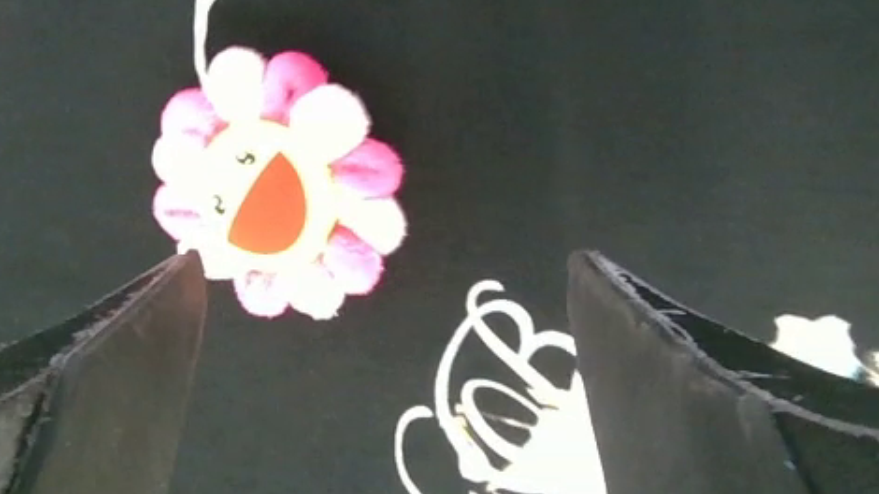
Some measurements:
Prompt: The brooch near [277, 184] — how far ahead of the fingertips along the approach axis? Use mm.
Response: Roughly 25mm.

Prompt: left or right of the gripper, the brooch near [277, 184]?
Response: Left.

